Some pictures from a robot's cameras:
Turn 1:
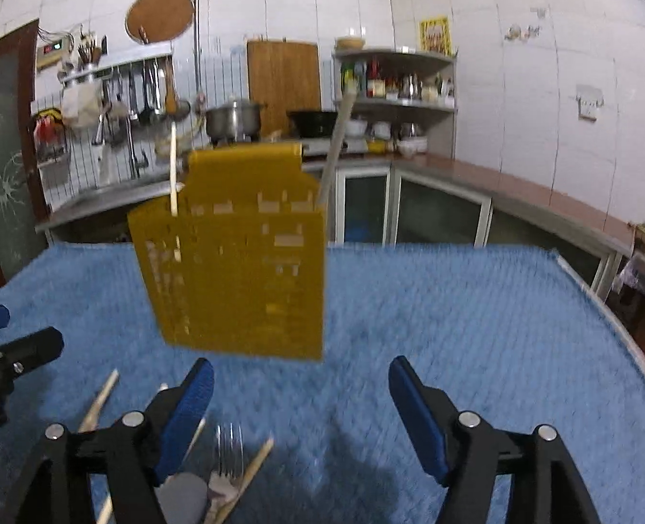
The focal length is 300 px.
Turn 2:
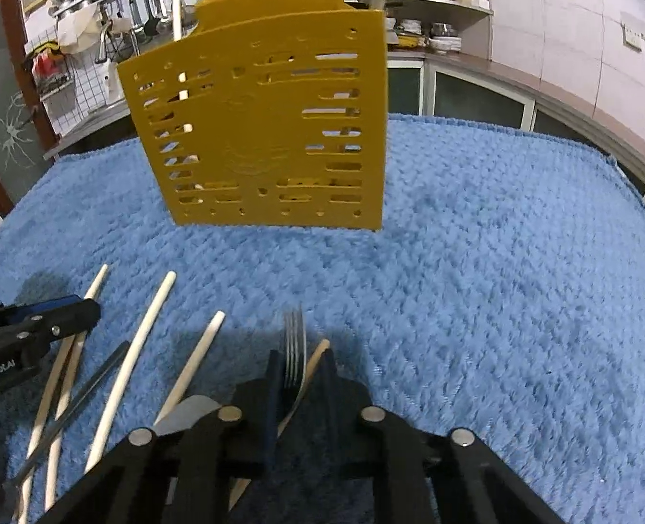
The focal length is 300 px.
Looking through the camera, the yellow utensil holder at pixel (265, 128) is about 14.6 cm away.
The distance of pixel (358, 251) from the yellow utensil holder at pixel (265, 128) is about 8.6 cm.
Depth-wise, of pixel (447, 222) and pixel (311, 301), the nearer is pixel (311, 301).
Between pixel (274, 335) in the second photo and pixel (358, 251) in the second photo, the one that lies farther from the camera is pixel (358, 251) in the second photo.
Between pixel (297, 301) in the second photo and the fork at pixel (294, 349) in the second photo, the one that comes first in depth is the fork at pixel (294, 349) in the second photo.
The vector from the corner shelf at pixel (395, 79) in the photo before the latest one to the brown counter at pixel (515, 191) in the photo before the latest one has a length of 108.5 cm.
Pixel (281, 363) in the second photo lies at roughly 10.9 cm from the camera.
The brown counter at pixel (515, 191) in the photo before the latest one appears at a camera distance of 89.2 cm.
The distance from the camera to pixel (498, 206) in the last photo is 20.0 cm.
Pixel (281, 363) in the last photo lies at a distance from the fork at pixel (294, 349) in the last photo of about 1.2 cm.
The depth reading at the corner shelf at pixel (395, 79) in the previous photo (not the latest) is 151.7 cm.
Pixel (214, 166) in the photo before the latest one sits 24.6 cm from the camera.
